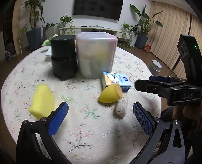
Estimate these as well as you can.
point-to-point distance the white knitted cloth at (x=121, y=106)–the yellow-orange egg-shaped sponge at (x=111, y=94) - 3.5 cm.
the blue tissue pack at (x=116, y=80) distance to camera - 20.3 cm.
the blue tissue pack at (x=116, y=80)–the point at (x=125, y=54) distance - 28.6 cm.
camera proximity the yellow-orange egg-shaped sponge at (x=111, y=94) vs the grey waste bin at (x=156, y=65) - The yellow-orange egg-shaped sponge.
